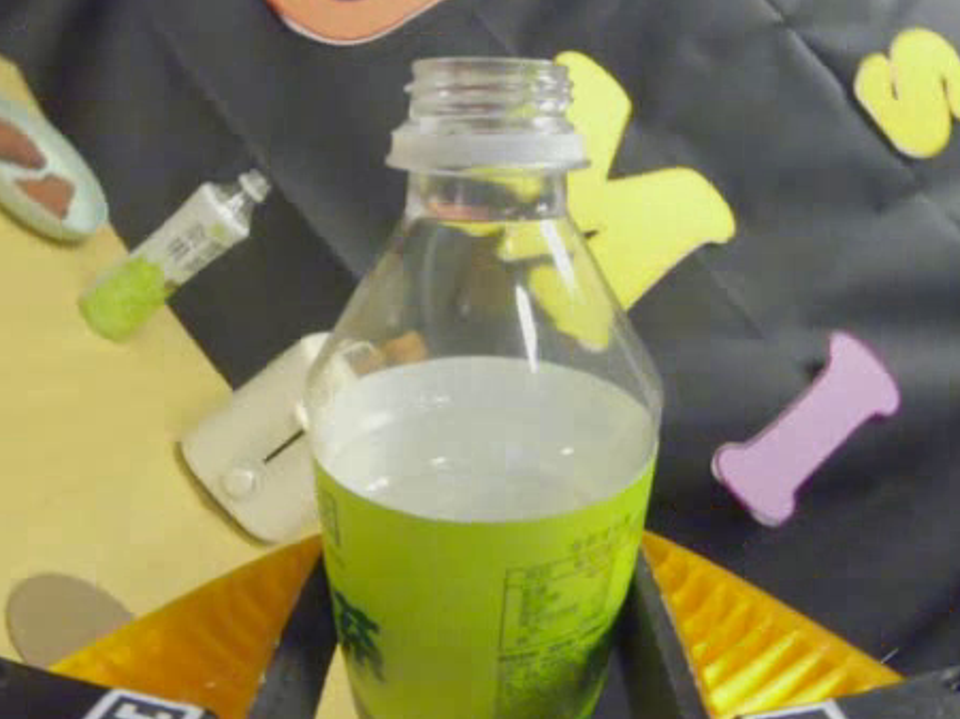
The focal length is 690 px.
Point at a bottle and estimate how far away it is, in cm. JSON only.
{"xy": [485, 385], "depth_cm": 9.8}
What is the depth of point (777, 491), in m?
0.768
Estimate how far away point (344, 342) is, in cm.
10.8
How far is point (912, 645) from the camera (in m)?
0.666
